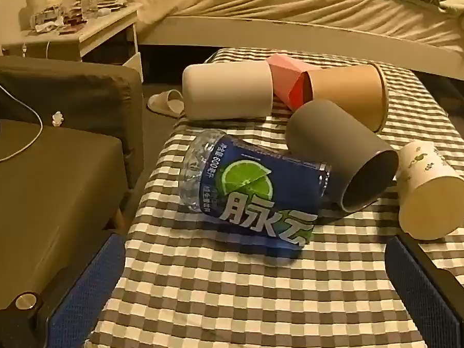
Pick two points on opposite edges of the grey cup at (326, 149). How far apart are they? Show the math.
Actual span: about 11.5 cm
Edge pixels: (289, 121), (383, 192)
Span in pixels = sqrt((383 - 289)^2 + (192 - 121)^2) = 118 px
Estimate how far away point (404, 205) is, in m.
0.239
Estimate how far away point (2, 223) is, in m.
0.450
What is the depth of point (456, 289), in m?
0.068
